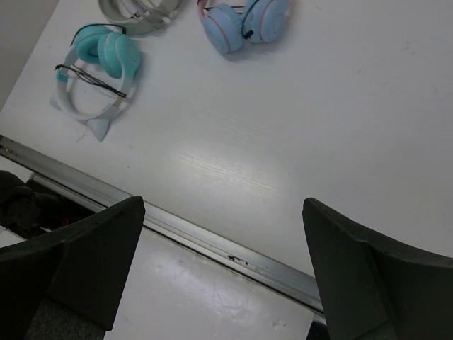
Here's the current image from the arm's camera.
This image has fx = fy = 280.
The left/right gap between the gripper fingers and the headphones located at x=262, y=21 measures 0.052 m to the right.
In the gripper's forward direction, the gap from the tips to the headphones located at x=262, y=21 measures 0.400 m.
